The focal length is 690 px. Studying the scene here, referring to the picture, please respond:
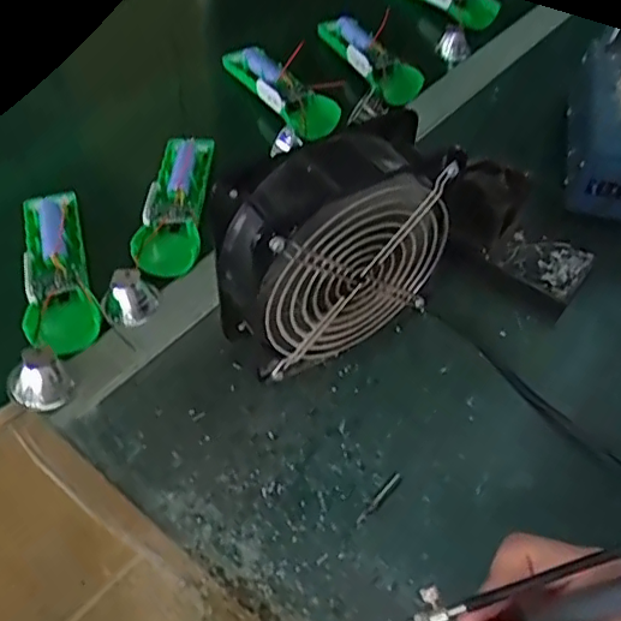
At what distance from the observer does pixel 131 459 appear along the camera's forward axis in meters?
0.411

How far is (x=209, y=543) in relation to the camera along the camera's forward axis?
38.5cm

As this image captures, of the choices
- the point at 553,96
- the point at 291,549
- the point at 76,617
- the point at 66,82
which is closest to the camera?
the point at 76,617

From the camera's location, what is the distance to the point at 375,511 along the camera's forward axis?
40.3 cm

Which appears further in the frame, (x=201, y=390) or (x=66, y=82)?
(x=66, y=82)

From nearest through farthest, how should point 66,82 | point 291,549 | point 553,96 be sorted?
point 291,549 < point 553,96 < point 66,82

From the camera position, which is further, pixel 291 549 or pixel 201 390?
pixel 201 390

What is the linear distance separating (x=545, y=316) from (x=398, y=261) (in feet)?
0.454

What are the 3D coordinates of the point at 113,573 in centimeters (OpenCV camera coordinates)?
(-10.6, 14.1, 36.6)

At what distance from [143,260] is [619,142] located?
0.331m

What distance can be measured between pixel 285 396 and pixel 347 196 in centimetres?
14.8

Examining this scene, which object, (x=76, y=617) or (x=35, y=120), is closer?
(x=76, y=617)

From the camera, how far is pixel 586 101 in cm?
45.2

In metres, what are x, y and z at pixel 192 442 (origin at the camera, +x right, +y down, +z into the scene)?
(-0.072, 0.081, 0.420)

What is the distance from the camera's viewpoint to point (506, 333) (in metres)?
0.471

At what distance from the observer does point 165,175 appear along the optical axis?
510mm

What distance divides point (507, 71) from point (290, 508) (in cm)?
39.8

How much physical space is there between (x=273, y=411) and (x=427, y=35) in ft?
1.164

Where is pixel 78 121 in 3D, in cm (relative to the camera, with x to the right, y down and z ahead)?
(-32.3, -26.2, 95.2)

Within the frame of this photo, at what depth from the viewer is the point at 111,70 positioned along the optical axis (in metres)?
0.897

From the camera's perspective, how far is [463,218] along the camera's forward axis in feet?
1.540

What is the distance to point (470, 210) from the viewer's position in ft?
1.509

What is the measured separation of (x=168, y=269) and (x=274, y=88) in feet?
0.583
